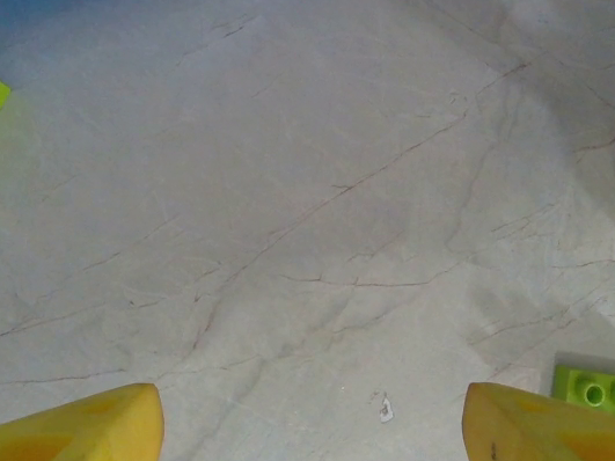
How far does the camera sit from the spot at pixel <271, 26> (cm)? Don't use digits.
Nineteen centimetres
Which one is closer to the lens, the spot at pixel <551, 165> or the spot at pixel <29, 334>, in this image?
The spot at pixel <29, 334>
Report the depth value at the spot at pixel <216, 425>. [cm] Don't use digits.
Eighteen centimetres
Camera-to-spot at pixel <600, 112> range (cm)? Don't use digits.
Twenty centimetres
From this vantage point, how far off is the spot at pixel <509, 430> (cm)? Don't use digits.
Seven centimetres
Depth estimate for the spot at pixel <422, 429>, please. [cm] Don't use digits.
Nineteen centimetres
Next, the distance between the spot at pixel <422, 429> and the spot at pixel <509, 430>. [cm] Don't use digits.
Twelve centimetres
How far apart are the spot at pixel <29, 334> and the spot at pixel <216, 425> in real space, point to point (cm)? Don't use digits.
Eight centimetres
